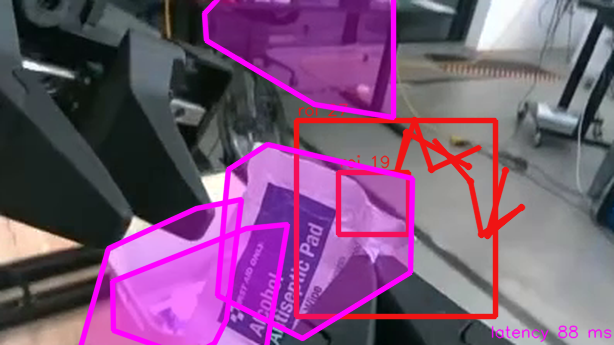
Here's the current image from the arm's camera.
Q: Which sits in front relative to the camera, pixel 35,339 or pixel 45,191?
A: pixel 45,191
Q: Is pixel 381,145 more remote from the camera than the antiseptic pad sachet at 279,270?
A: yes
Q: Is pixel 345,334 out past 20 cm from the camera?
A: no
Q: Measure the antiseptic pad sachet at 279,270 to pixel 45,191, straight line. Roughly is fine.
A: 6 cm
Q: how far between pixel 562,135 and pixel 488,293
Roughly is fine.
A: 181 cm
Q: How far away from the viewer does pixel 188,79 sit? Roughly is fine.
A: 22 cm
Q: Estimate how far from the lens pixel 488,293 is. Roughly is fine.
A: 192 cm
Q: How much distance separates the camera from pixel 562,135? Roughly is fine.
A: 325 cm
